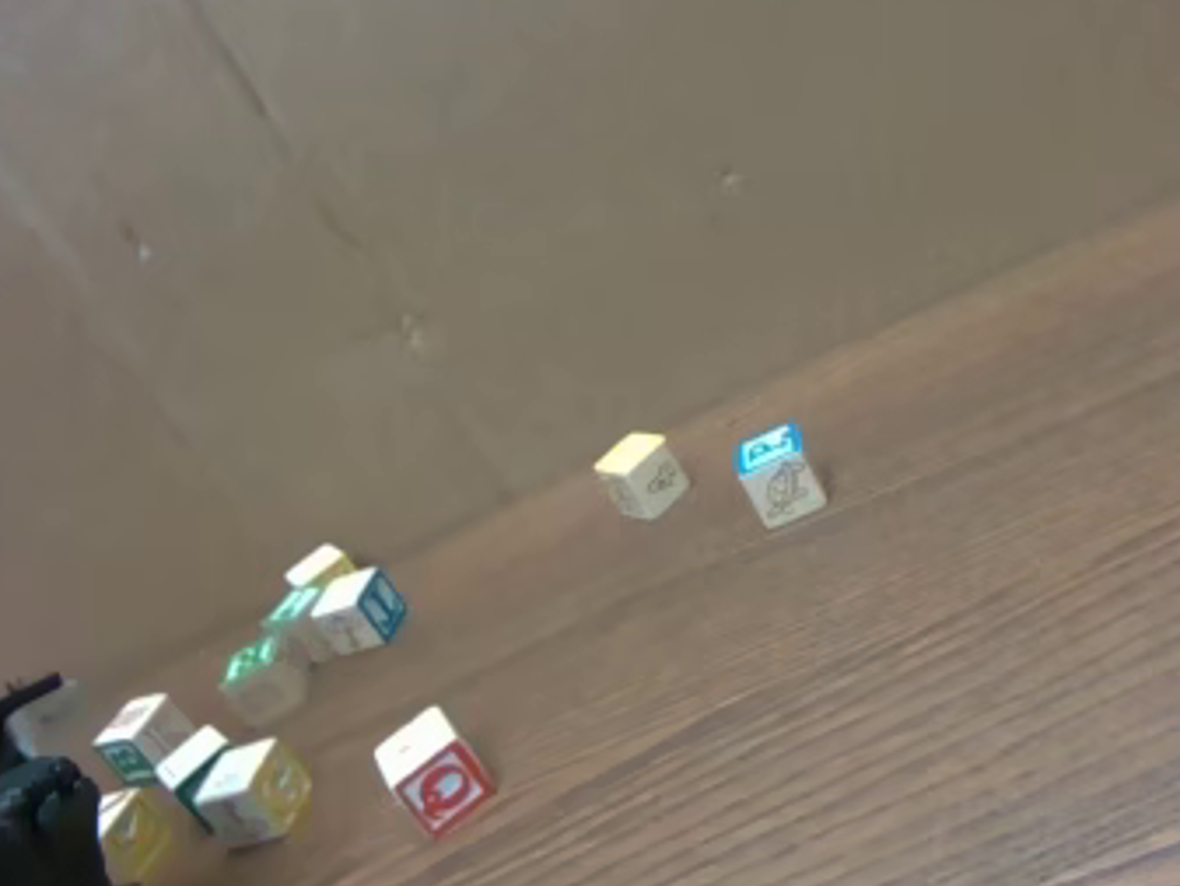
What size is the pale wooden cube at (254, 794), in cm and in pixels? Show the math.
Real size ~ 4.1 cm
Edge pixels: (225, 753), (282, 833)
Size in the image = sqrt((282 - 225)**2 + (833 - 753)**2) = 98 px
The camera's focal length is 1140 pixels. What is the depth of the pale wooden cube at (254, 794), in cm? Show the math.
Distance = focal length * real size / size in the image = 1140 * 4.1 / 98 = 47.7 cm
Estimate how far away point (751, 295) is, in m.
0.623
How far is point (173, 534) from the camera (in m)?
0.674
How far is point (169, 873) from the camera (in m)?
0.490
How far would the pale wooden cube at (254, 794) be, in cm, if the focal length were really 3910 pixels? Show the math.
Distance = focal length * real size / size in the image = 3910 * 4.1 / 98 = 163.6 cm
